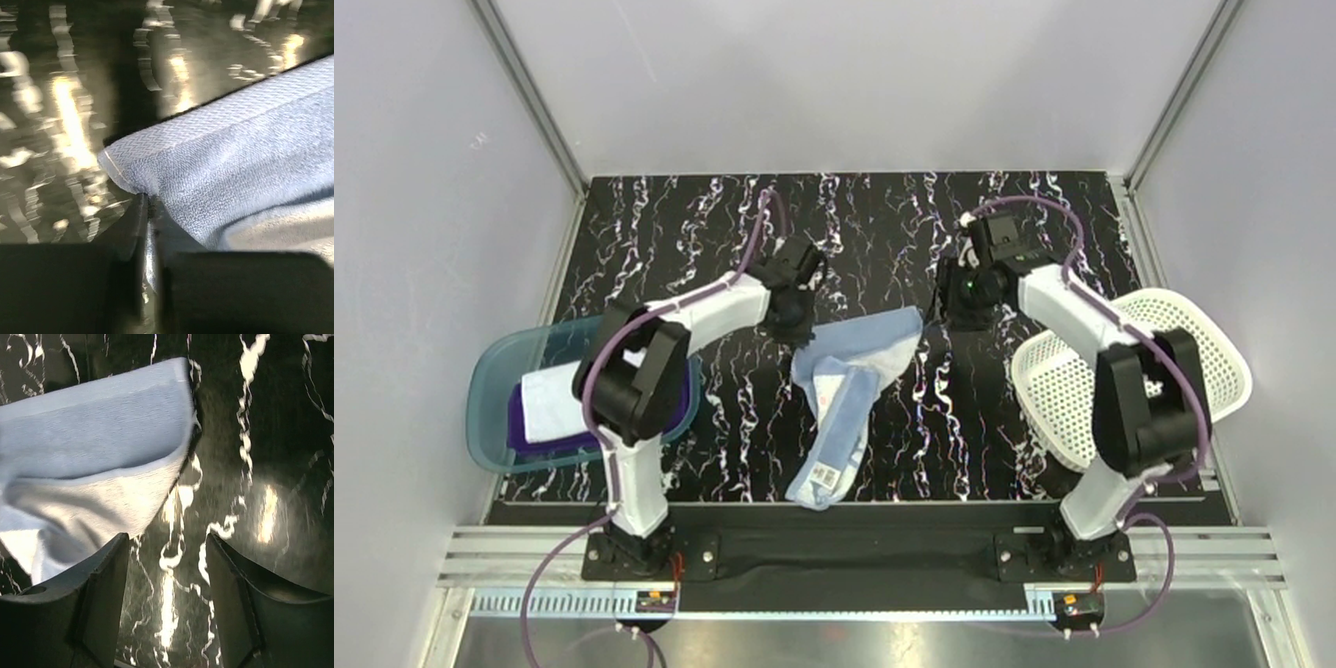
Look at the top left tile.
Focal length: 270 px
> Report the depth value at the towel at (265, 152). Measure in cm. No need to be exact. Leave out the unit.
15
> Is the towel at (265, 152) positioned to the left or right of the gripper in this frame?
right
